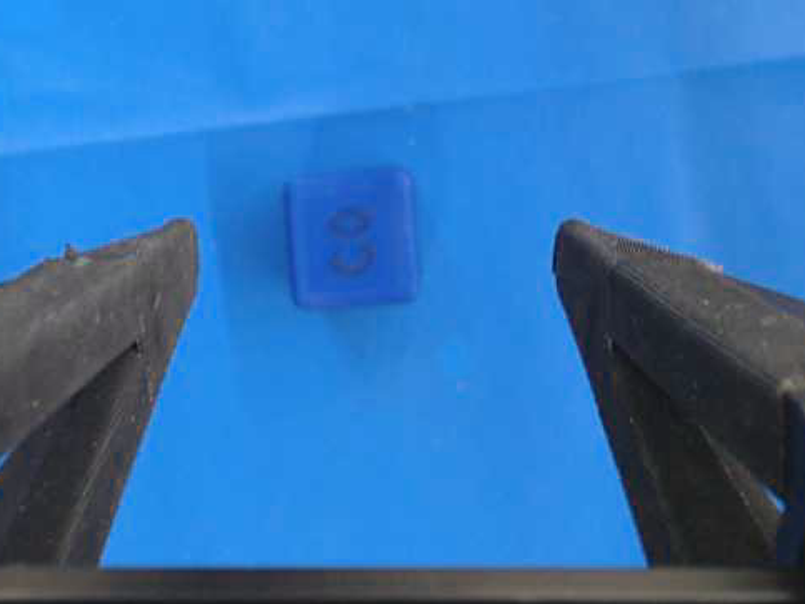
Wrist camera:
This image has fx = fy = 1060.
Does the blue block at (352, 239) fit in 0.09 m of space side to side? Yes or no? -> yes
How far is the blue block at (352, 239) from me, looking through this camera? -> 0.329 m
